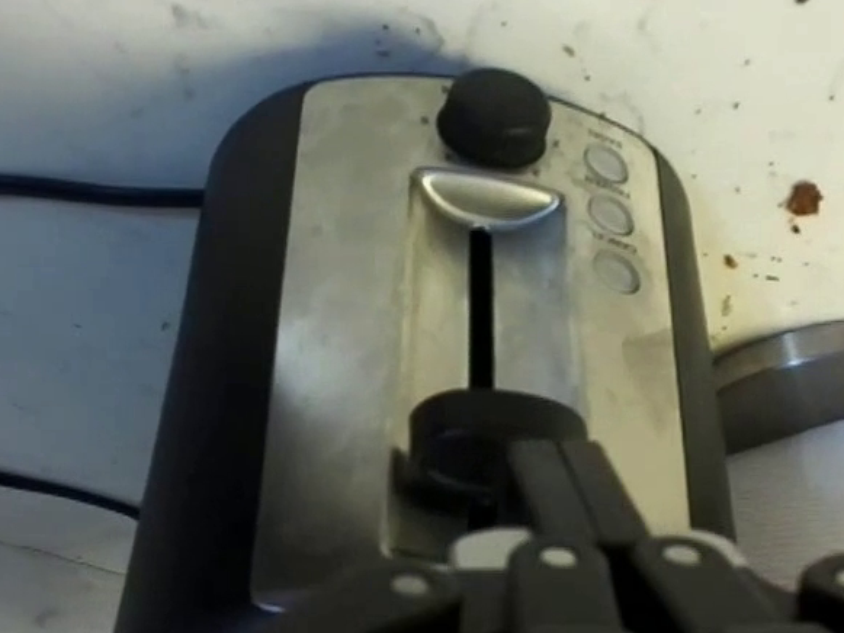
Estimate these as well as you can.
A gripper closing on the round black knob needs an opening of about 26 millimeters.
